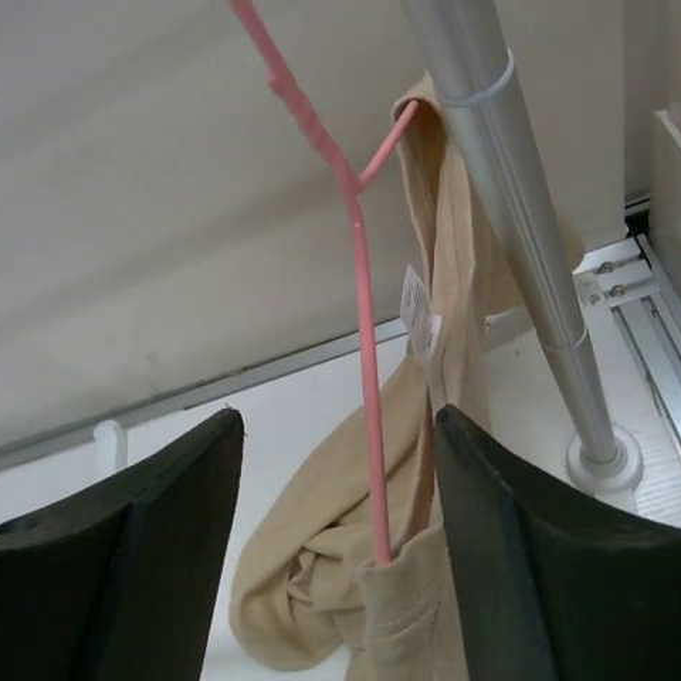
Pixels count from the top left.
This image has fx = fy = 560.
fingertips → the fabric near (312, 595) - 0.399 metres
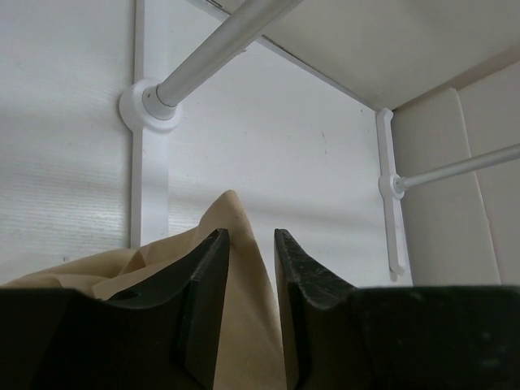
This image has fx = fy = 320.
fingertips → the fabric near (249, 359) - 0.061 metres
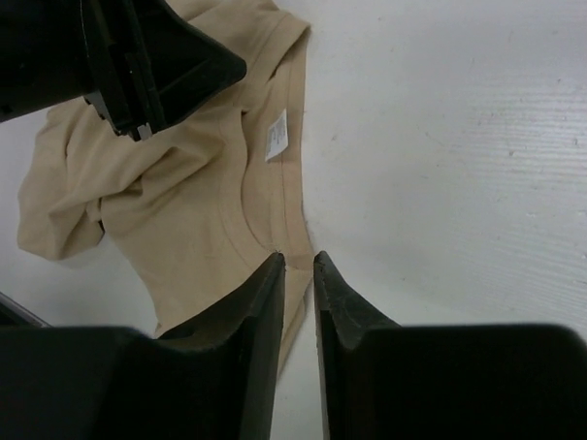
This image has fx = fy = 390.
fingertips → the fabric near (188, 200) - 0.175 metres
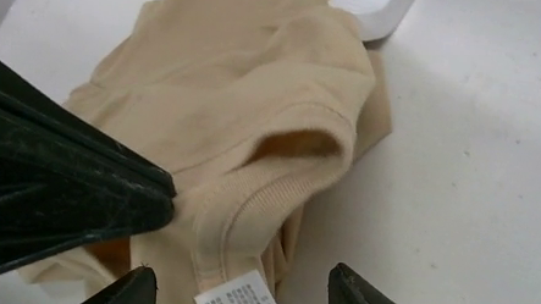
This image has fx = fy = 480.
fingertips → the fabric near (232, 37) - 0.216 metres
